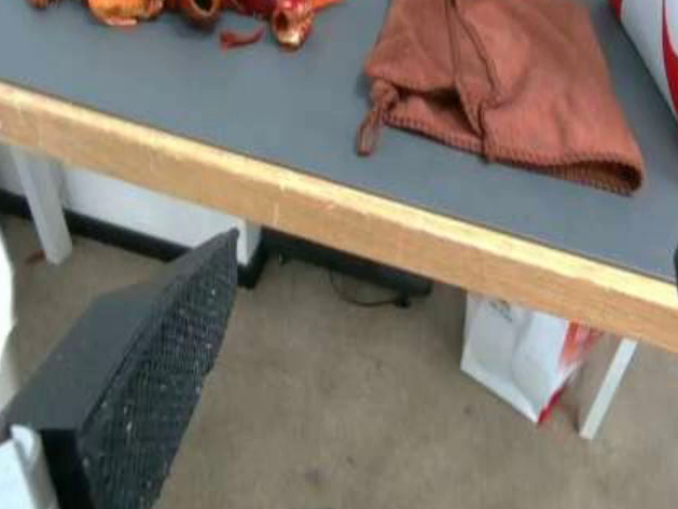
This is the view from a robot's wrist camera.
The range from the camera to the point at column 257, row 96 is 12.1 in.
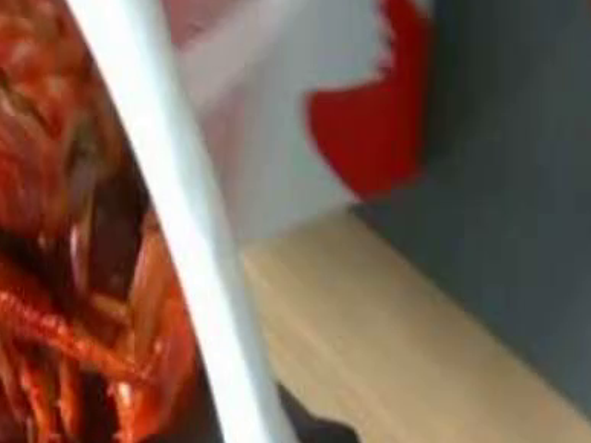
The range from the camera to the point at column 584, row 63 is 15.3 in.
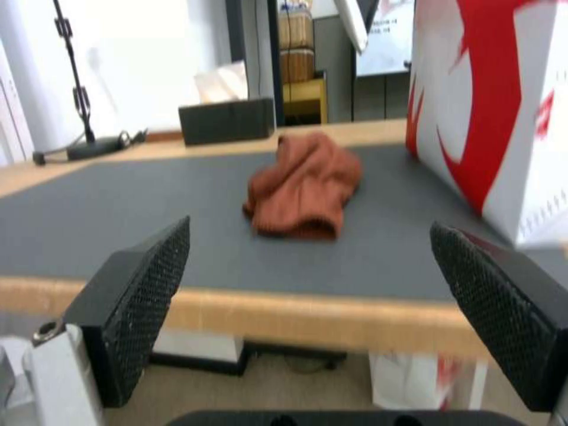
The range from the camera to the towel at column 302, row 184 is 11.7 in.
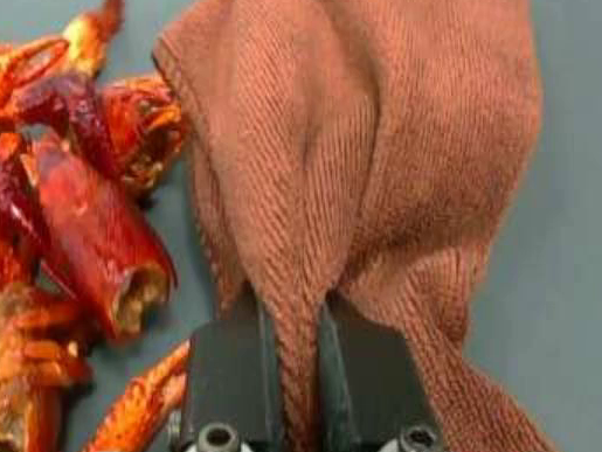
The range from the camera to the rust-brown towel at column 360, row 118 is 5.8 in.
